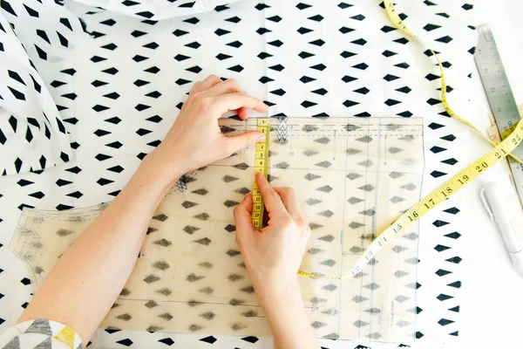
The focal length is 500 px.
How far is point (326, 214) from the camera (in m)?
0.65
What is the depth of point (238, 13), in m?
0.67
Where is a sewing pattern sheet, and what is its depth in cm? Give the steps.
Pixel: (212, 257)
Edges: (34, 282), (417, 198)
Span in the image = √((417 − 34)² + (282 − 198)²) = 392 px
Real span ≈ 51.0 cm
Depth = focal length × real span ÷ span in the image = 500 × 51.0 ÷ 392 = 65.1 cm
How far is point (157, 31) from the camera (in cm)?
67.2
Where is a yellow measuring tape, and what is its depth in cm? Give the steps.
Pixel: (261, 168)
Edges: (255, 228), (265, 119)
Span in the image = √((265 − 255)² + (228 − 119)²) = 109 px
Real span ≈ 14.2 cm
Depth = focal length × real span ÷ span in the image = 500 × 14.2 ÷ 109 = 65.1 cm
